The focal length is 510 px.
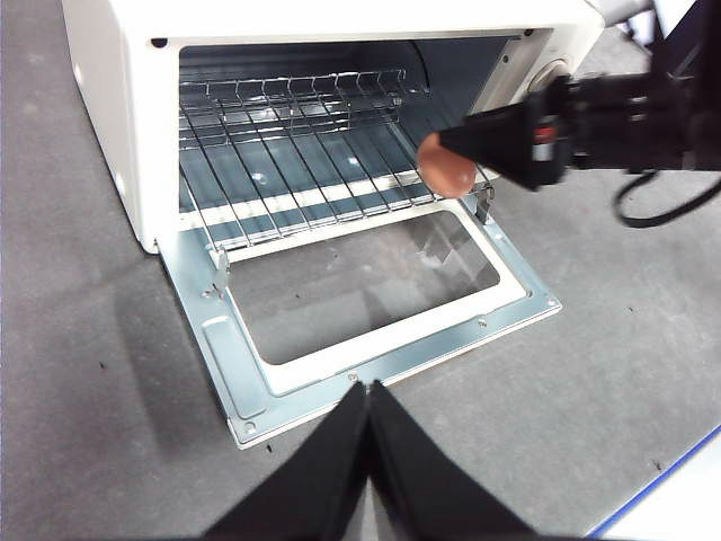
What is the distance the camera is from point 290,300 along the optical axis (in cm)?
41.6

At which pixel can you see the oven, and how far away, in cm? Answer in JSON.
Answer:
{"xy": [103, 91], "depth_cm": 32.9}

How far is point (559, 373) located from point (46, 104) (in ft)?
1.683

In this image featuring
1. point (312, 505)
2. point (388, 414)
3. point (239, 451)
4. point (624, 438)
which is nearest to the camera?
point (312, 505)

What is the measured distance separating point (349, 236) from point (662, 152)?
25.7 cm

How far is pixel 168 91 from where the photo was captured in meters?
0.266

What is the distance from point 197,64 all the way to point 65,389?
324mm

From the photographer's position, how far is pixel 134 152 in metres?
0.294

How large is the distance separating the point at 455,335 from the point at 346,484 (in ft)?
1.129

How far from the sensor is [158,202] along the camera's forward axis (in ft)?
1.087

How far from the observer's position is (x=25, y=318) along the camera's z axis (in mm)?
345

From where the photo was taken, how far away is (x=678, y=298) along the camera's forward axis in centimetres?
56.6

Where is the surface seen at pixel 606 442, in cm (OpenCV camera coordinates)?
(19.8, 14.3, 42.8)

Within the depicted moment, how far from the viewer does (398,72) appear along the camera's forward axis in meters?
0.536

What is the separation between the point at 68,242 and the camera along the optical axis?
385 millimetres

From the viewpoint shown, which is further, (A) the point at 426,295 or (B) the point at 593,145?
(A) the point at 426,295

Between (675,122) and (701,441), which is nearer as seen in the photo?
(675,122)

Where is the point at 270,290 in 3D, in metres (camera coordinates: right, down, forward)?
(-0.080, 0.016, 0.416)

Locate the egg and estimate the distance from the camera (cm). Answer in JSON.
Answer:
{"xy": [447, 169], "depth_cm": 40.9}
